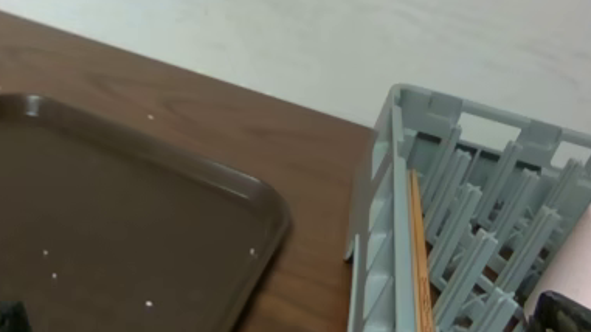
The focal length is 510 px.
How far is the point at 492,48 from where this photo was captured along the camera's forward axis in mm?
555

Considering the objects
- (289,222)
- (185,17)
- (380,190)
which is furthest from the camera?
(185,17)

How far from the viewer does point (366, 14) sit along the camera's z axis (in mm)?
566

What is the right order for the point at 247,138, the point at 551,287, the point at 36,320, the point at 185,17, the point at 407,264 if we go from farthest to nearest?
the point at 185,17, the point at 247,138, the point at 551,287, the point at 36,320, the point at 407,264

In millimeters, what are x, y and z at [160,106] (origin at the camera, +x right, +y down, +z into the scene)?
(-147, -65, 540)

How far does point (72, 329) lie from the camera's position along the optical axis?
277 mm

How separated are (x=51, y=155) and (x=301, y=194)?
218 millimetres

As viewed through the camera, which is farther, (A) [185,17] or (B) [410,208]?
(A) [185,17]

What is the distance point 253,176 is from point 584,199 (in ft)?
1.054

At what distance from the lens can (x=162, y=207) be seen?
0.391 metres

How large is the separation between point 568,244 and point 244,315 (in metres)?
0.201

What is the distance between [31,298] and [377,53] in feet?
1.438

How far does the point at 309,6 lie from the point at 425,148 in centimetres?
21.2

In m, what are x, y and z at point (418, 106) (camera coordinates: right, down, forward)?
(0.116, -0.057, 0.486)

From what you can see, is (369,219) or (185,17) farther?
(185,17)

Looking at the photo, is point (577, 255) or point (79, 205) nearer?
point (577, 255)

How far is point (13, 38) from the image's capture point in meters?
0.595

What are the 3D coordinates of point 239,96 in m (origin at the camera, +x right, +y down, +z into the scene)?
(-0.069, -0.084, 0.610)

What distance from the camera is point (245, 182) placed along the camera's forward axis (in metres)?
0.434

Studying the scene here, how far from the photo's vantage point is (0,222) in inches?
13.03

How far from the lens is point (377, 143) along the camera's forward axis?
43.2cm

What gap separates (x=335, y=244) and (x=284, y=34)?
0.290m

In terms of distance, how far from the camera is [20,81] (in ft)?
1.673
